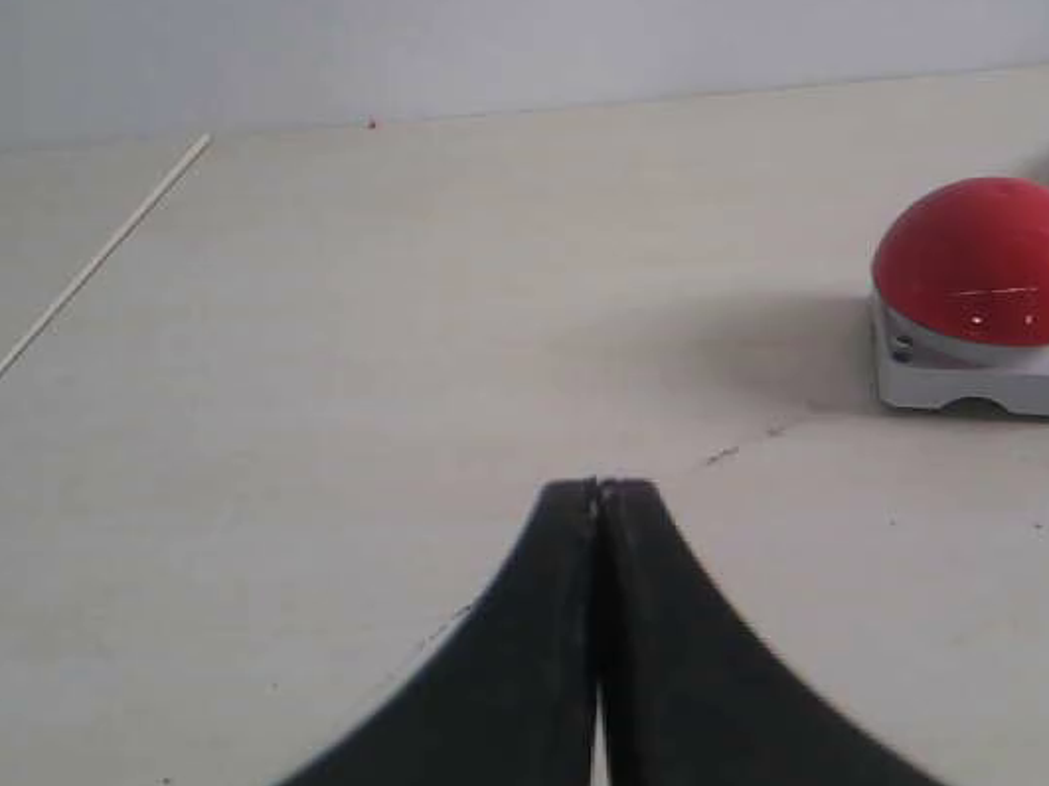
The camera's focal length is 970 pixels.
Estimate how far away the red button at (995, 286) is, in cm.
37.5
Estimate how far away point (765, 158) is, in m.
0.59
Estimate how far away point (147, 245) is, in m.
0.58
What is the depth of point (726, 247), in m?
0.51
